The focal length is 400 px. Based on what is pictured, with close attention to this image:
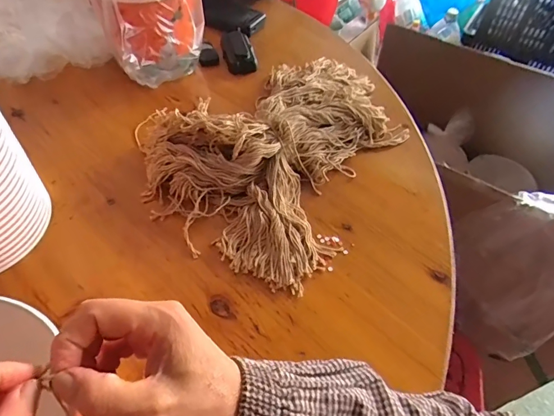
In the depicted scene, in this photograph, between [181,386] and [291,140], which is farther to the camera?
[291,140]

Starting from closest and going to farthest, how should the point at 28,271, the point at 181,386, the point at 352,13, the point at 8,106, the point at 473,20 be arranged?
the point at 181,386
the point at 28,271
the point at 8,106
the point at 473,20
the point at 352,13

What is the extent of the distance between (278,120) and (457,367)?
0.49 metres

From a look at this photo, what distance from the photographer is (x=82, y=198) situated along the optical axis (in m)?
0.50

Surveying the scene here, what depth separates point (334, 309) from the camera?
42.5 centimetres

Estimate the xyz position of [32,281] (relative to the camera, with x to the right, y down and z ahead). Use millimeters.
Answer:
(-260, 78, 424)

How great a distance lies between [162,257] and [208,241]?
0.178 ft

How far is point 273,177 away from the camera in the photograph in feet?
1.63

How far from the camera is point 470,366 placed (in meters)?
0.66

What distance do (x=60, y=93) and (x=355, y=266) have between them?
52.5 cm

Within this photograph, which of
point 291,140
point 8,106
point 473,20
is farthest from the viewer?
point 473,20

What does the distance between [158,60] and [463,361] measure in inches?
27.45

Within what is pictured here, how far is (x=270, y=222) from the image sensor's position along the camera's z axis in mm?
466

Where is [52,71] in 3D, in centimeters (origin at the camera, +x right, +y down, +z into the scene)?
(-36.4, -22.1, 64.8)

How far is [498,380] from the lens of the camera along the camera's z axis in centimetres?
86.4

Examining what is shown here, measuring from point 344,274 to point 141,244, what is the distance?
234 mm

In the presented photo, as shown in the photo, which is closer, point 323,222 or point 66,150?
point 323,222

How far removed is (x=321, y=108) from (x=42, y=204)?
1.237 ft

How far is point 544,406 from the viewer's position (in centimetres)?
108.8

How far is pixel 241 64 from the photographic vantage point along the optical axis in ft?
2.22

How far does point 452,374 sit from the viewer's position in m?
0.64

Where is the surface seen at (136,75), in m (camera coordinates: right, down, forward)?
(-0.219, -0.207, 0.625)

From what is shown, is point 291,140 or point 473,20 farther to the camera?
point 473,20
